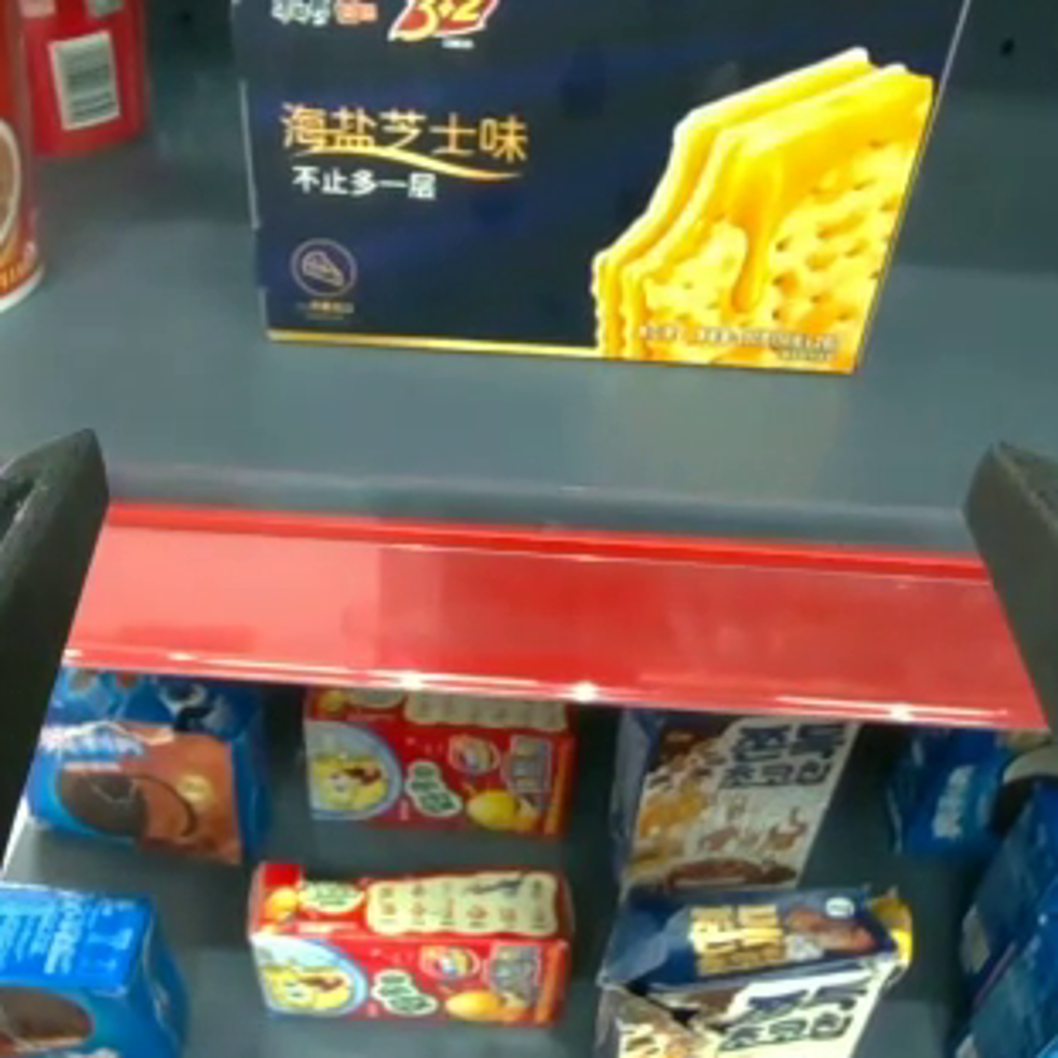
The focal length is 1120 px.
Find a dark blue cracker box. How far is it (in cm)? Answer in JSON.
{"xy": [76, 998], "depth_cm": 47.8}
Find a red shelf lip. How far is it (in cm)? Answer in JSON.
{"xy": [648, 620], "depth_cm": 23.9}
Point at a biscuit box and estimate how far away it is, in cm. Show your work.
Position in the image: (590, 103)
Endpoints: (246, 141), (923, 141)
Size in the image = 923 - 246 = 677 px
True size ≈ 15.1 cm
Distance = focal length * true size / size in the image = 1120 * 15.1 / 677 = 25.0 cm
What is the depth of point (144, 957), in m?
0.492
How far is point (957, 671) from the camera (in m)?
0.235
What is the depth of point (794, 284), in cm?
26.2
